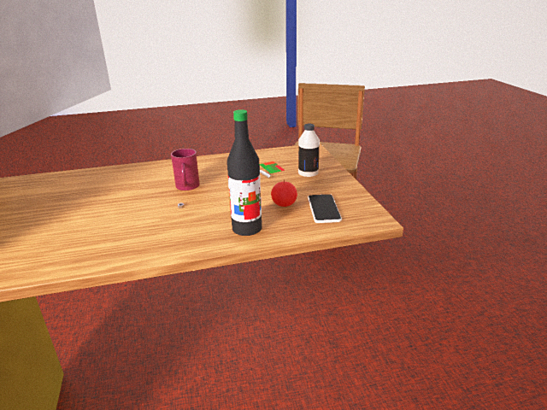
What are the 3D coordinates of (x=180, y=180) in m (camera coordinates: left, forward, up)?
(0.274, 1.281, 0.072)

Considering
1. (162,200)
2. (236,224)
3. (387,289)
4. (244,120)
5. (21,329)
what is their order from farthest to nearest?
(387,289), (21,329), (162,200), (236,224), (244,120)

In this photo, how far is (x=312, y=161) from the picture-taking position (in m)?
1.34

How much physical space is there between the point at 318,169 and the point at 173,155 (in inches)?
17.73

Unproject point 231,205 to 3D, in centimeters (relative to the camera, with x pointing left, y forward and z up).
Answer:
(10.3, 105.1, -0.1)

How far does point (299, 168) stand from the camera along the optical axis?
1.37 meters

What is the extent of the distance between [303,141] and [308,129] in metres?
0.04

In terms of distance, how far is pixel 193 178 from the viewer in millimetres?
1287

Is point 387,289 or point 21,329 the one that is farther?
point 387,289

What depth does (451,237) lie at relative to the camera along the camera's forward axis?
2707 mm

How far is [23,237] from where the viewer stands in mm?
1084

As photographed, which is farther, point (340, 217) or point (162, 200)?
point (162, 200)

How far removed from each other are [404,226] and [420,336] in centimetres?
97.2

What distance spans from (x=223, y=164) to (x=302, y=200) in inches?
14.39

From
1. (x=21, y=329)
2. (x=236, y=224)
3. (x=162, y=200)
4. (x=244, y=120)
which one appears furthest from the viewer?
(x=21, y=329)

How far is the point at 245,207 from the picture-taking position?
103.0 cm

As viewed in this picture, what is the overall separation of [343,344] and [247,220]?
1.15 m

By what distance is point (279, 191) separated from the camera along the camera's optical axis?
1.16m

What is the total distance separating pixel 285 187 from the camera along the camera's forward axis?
1.16 meters

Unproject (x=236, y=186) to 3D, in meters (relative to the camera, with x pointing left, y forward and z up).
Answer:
(0.086, 1.007, 0.043)

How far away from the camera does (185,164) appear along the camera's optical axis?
1255 millimetres

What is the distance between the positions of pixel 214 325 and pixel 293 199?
114.3 cm

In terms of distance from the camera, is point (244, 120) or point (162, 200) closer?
point (244, 120)
